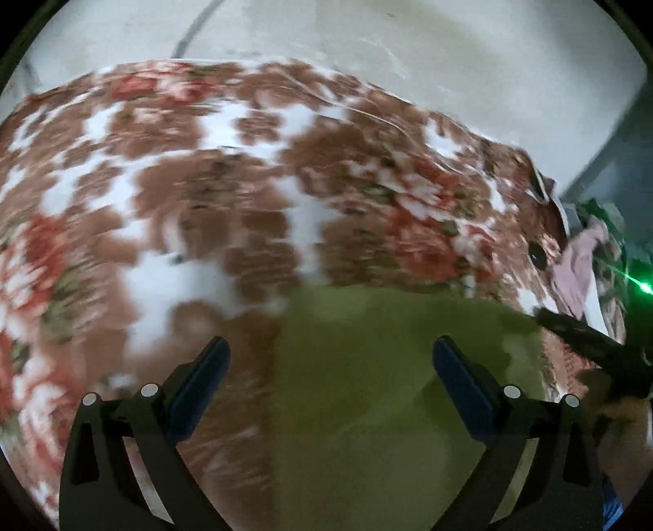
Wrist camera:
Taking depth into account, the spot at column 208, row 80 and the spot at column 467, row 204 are 58.6 centimeters apart.
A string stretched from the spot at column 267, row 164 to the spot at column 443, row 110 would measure 49.0 centimeters.
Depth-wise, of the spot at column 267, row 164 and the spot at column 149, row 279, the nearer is the spot at column 149, row 279.
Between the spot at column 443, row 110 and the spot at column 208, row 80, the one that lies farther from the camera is the spot at column 443, row 110.
